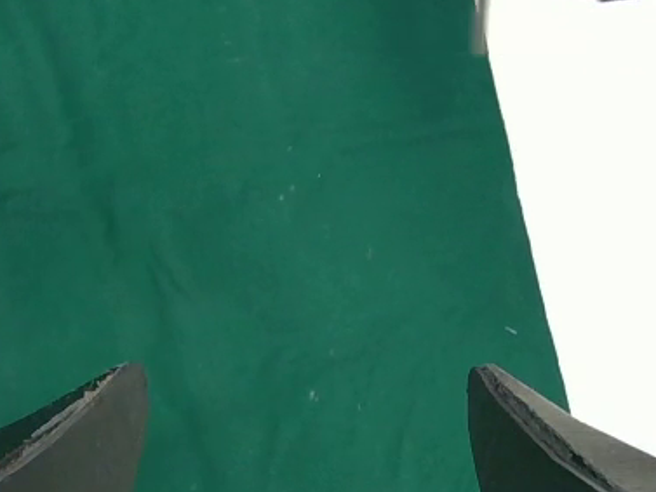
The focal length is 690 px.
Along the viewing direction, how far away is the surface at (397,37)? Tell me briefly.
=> The camera is separated from the surface at (397,37) by 0.485 m.
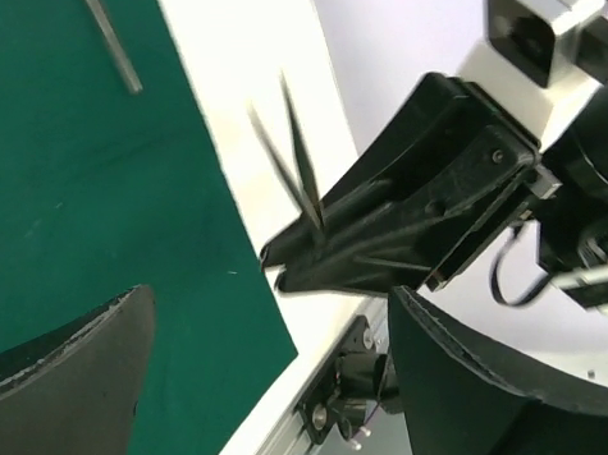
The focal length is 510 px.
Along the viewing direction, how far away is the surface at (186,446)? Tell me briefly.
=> The camera is separated from the surface at (186,446) by 0.442 m.
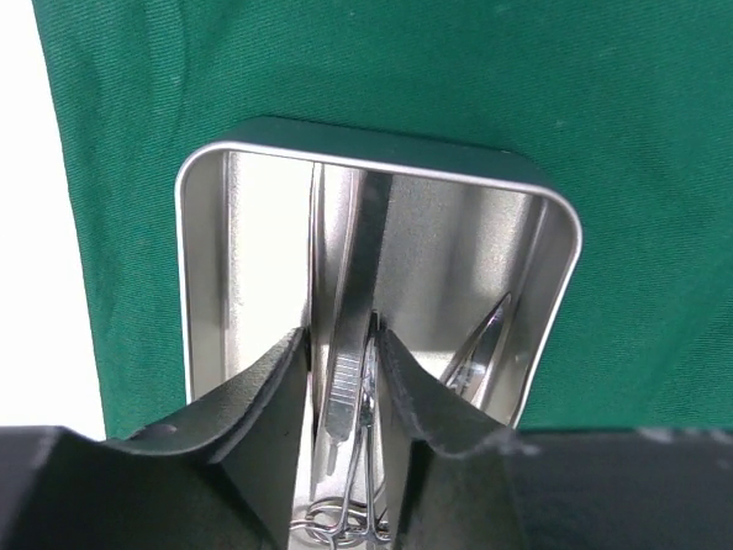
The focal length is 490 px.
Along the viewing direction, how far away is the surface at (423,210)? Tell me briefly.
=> The camera is separated from the surface at (423,210) by 0.131 m.
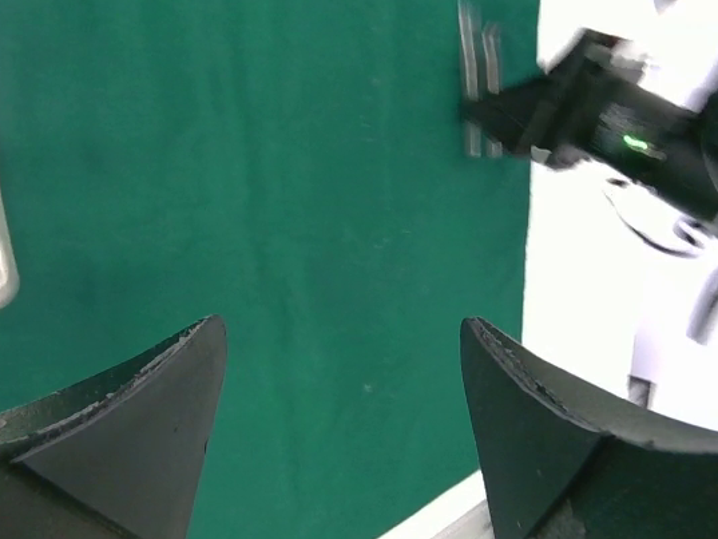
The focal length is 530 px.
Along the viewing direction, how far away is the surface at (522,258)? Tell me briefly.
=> The camera is separated from the surface at (522,258) by 0.555 m.
